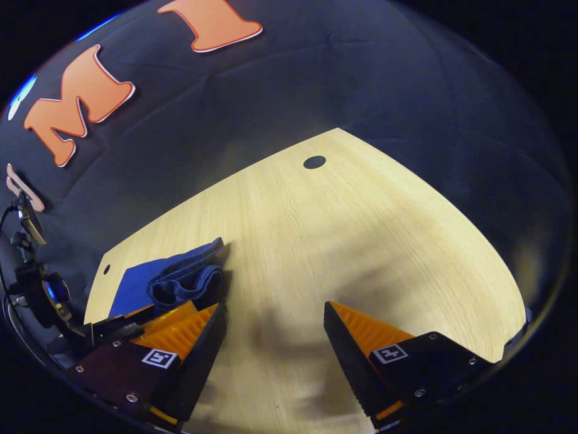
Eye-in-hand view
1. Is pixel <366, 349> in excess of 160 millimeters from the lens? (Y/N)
N.
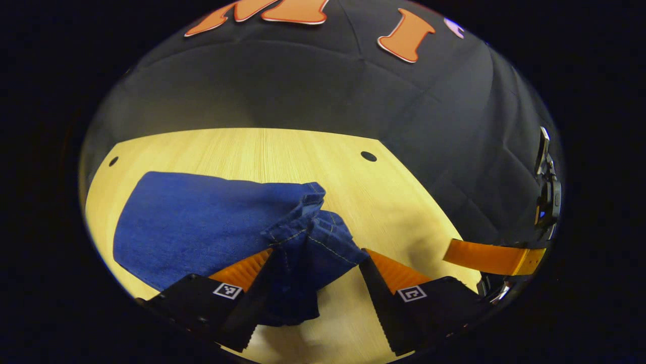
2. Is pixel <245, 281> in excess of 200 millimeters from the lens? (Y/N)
N.
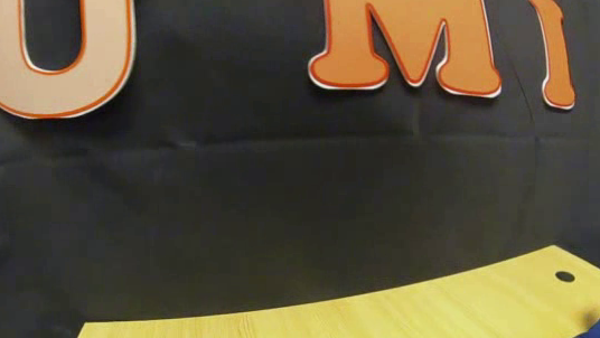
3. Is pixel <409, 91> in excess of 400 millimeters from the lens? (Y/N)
Y.
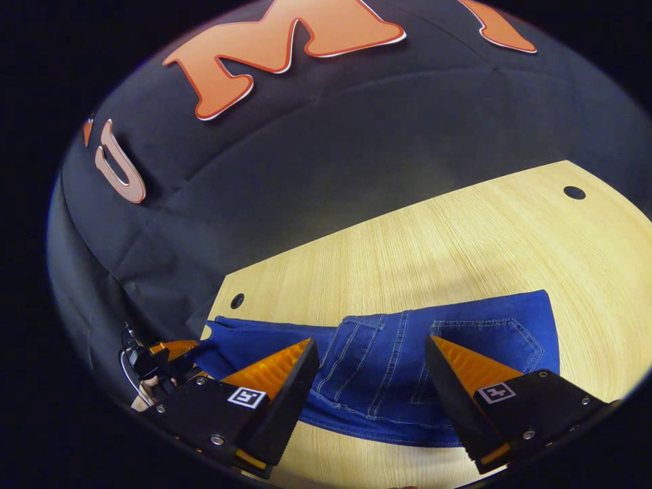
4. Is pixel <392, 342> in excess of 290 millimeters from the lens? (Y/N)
N.
